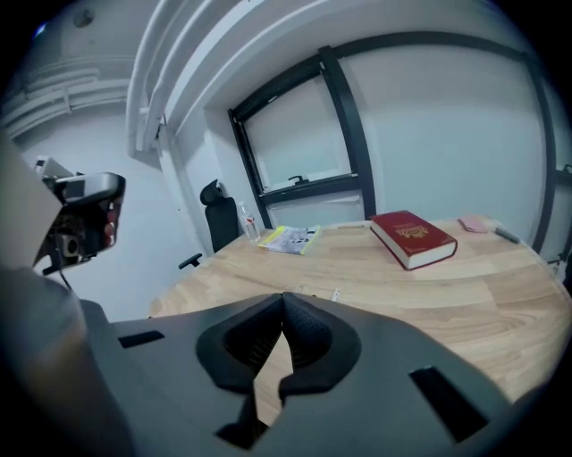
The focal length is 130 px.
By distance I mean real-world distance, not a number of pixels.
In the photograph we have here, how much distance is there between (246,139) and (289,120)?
0.438 metres

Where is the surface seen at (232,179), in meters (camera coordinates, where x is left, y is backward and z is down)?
(0.432, -1.059, -0.393)

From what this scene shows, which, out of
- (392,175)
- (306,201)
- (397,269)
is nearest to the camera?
(397,269)

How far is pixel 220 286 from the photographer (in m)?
0.432

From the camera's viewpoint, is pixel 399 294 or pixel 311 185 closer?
pixel 399 294

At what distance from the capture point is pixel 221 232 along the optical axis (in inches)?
42.47

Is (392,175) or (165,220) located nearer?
(392,175)

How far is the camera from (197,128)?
914 mm

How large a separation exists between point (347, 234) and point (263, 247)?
37.9 centimetres

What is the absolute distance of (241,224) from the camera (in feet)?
3.385

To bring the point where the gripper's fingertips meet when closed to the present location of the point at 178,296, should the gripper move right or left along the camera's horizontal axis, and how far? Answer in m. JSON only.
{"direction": "left", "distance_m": 0.415}

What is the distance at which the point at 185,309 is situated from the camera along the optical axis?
1.139 ft

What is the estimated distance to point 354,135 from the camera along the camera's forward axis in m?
0.635

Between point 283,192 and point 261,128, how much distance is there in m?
0.584

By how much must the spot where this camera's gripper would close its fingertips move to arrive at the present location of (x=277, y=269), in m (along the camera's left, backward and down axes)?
(0.017, -0.346, 0.095)

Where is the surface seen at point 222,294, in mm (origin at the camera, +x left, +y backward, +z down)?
(205, -394, 223)

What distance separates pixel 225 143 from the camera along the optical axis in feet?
3.240

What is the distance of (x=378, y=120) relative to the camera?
0.585 m

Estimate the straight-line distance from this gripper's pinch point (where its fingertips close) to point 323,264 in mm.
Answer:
331

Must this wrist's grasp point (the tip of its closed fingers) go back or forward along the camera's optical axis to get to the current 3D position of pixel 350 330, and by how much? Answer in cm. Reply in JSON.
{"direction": "back", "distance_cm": 5.4}

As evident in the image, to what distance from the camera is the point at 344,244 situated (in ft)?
1.541

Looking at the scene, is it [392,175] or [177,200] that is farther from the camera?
[177,200]

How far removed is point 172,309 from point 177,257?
1284 millimetres

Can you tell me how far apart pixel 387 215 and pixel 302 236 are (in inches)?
14.35

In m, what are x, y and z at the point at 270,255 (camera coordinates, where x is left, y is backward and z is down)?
(0.058, -0.550, 0.122)

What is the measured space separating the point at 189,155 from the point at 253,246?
4.063ft

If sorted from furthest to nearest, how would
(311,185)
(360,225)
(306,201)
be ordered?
(306,201) → (311,185) → (360,225)
